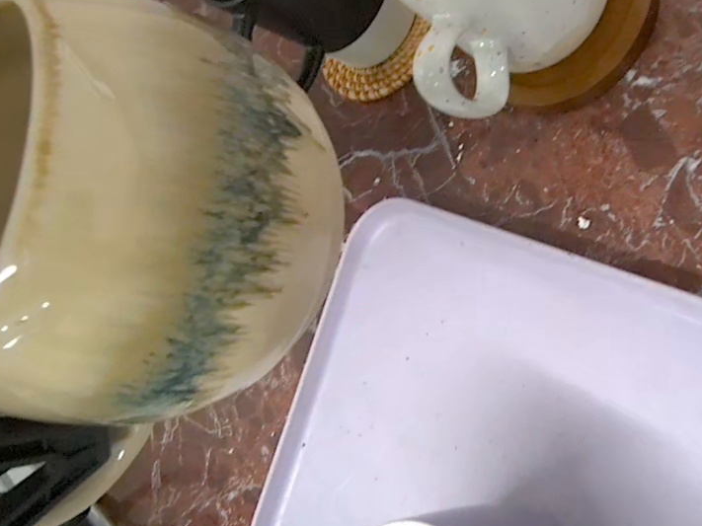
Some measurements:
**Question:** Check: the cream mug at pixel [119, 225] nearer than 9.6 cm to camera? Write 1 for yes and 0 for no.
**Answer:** 0

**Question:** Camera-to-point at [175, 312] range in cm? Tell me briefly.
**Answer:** Around 15.4 cm.

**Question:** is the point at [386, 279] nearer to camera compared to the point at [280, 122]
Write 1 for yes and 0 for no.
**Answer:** 0

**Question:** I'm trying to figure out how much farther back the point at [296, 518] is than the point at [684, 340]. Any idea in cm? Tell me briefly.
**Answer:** Estimated 13.2 cm.

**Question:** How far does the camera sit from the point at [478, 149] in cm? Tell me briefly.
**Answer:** 36.1 cm.

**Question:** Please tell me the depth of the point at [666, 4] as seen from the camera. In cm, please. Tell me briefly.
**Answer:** Its depth is about 29.7 cm.

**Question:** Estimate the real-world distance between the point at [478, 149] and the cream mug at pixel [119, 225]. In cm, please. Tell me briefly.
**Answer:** Just about 25.1 cm.

